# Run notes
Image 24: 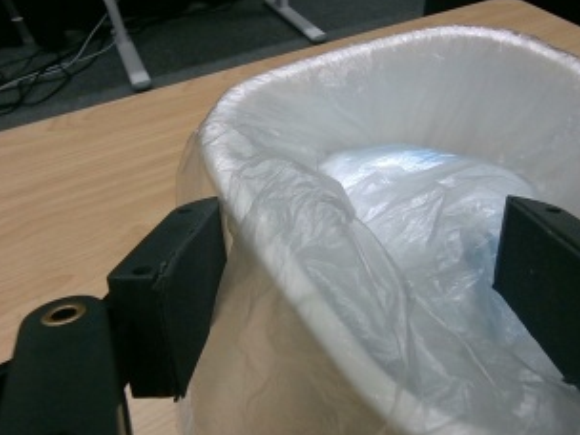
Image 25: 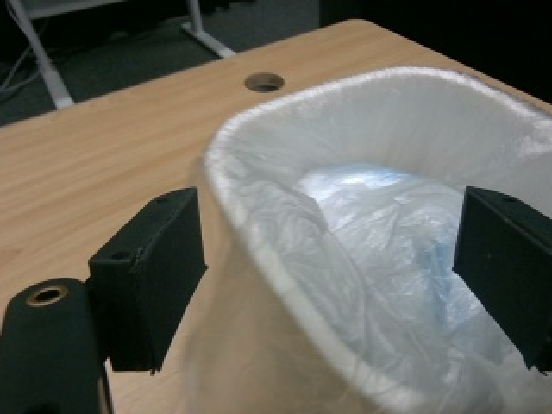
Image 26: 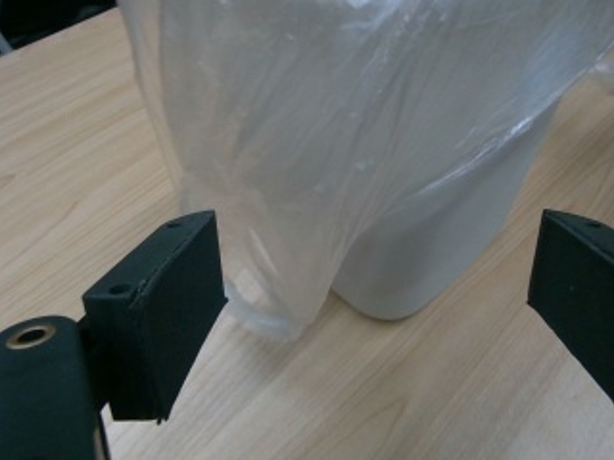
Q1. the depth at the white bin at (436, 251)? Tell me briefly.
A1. 0.17 metres or so.

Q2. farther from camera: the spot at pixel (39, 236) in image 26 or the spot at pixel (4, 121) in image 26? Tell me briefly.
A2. The spot at pixel (4, 121) in image 26 is deeper.

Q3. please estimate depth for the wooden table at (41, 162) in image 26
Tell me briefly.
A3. That's 0.31 metres.

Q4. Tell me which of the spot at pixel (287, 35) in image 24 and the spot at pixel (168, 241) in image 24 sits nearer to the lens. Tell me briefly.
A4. The spot at pixel (168, 241) in image 24, I think.

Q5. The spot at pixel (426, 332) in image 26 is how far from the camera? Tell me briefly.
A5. I'd say 0.19 metres.

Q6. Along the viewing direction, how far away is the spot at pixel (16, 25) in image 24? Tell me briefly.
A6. 1.86 metres or so.

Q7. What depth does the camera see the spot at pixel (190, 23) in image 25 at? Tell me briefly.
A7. Looks like 2.09 metres.

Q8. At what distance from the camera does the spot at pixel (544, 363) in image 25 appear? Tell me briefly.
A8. Roughly 0.07 metres from the viewpoint.

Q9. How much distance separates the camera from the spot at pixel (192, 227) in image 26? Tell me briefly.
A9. The depth is 0.10 metres.

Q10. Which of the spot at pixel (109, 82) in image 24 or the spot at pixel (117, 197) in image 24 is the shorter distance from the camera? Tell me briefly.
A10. The spot at pixel (117, 197) in image 24, I think.

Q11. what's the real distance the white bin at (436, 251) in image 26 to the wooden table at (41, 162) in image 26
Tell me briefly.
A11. Roughly 0.29 metres in a straight line.

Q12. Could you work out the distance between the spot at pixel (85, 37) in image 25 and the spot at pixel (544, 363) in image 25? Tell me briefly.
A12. Straight line: 2.36 metres.

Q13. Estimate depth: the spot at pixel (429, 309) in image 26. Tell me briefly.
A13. Looks like 0.20 metres.

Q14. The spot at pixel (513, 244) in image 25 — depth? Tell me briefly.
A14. About 0.08 metres.

